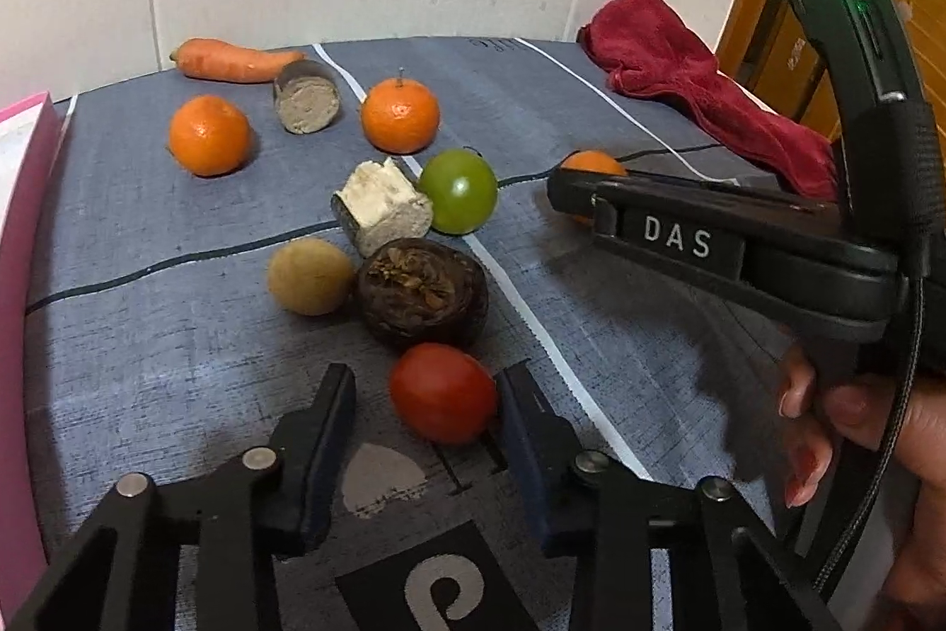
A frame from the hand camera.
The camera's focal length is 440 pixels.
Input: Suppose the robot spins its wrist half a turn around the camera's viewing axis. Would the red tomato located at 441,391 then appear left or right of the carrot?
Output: Left.
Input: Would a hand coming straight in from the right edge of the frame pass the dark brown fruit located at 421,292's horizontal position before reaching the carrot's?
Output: Yes.
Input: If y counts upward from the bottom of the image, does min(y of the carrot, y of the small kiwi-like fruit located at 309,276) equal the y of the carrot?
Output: No.
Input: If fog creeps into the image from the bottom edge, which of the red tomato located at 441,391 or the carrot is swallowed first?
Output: The red tomato.
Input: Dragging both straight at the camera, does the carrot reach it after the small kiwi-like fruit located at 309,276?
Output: Yes.
